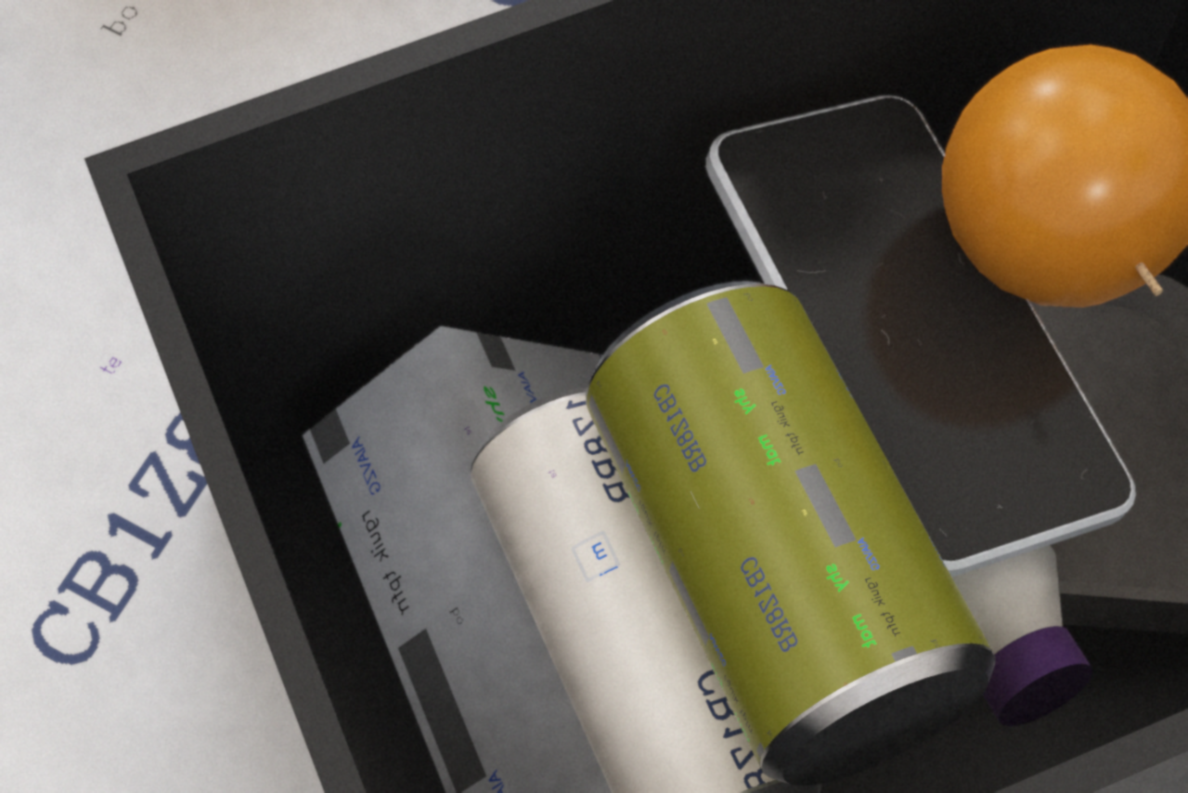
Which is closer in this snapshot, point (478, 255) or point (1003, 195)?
point (1003, 195)

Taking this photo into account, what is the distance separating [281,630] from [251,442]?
0.240m

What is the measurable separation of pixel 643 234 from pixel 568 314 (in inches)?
1.95

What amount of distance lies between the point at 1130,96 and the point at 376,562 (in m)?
0.271

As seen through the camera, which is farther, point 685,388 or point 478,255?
point 478,255

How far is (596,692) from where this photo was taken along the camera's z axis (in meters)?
0.591

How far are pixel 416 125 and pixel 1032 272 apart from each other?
18.0 centimetres

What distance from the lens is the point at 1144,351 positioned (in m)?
0.769

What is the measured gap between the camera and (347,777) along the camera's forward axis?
0.521 meters

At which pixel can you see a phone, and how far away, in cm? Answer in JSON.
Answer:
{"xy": [922, 331], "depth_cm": 63.3}

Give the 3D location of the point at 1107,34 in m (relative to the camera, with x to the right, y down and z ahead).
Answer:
(0.180, -0.126, 0.761)

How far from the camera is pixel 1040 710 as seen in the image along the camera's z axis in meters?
0.619

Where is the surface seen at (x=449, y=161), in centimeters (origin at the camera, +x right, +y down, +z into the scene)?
(-4.3, -7.0, 65.1)

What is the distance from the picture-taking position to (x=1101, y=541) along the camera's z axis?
2.323 feet

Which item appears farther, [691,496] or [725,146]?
[725,146]

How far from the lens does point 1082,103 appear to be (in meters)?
0.592

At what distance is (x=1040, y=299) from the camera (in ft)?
2.035

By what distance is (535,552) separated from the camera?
0.609 m
